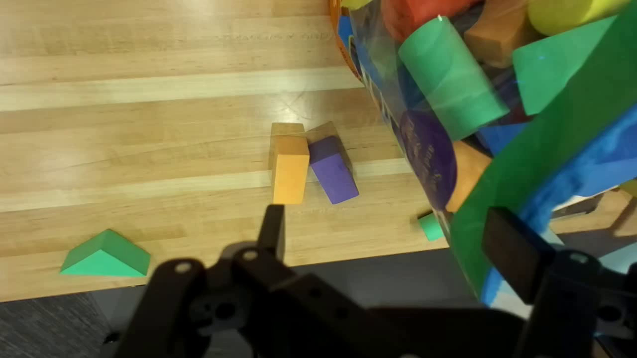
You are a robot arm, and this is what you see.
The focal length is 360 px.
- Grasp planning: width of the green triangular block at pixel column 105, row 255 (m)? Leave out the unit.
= 0.061
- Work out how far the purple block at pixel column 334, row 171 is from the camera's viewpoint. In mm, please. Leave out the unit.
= 434
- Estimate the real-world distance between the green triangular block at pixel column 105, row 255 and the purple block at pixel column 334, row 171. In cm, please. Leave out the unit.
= 30.6
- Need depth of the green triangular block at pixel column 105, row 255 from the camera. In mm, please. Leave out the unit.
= 458
